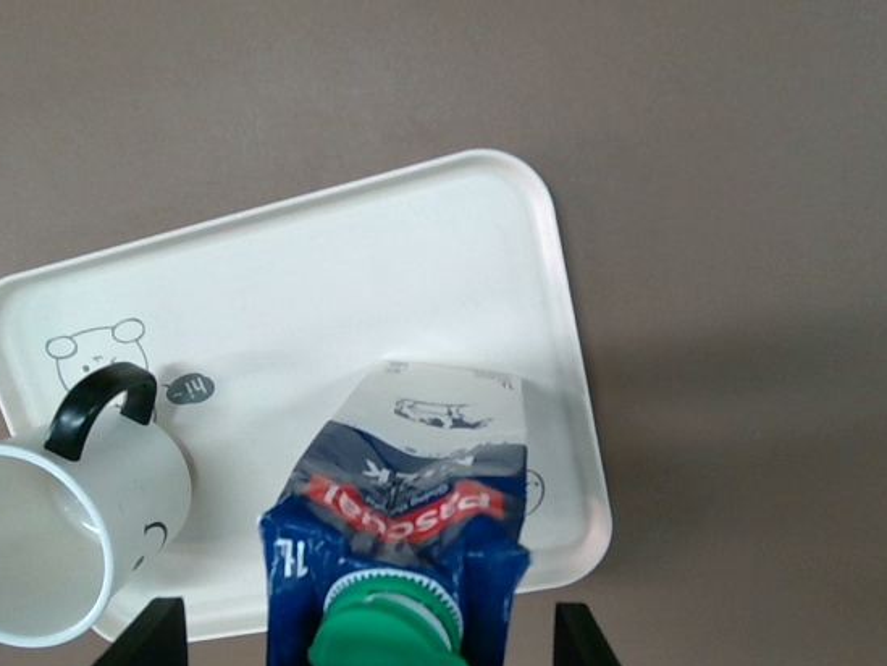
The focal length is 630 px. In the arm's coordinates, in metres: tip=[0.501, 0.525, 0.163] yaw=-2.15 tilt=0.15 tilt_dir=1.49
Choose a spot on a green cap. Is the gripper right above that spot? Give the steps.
Green cap: pixel (390, 655)
Spot straight below the gripper: (376, 618)
Gap right in the image ≈ 0.010 m
Gap up in the image ≈ 0.012 m, ignoring height (the point only appears below the landing spot because of the viewpoint)
Image right, in the arm's axes = (cos(yaw), sin(yaw)) = (cos(-2.15), sin(-2.15)) = (-0.547, -0.837)
Image up, in the arm's axes = (-sin(yaw), cos(yaw)) = (0.837, -0.547)
Move = gap right · image right + gap up · image up = 0.010 · (-0.547, -0.837) + 0.012 · (0.837, -0.547) = (0.005, -0.015) m
Target = tip + move = (0.501, 0.525) + (0.005, -0.015) = (0.506, 0.510) m
Length of the move = √(0.005² + (-0.015)²) = 0.016 m
Lined up (within 0.02 m)? 0.016 < 0.02, so yes
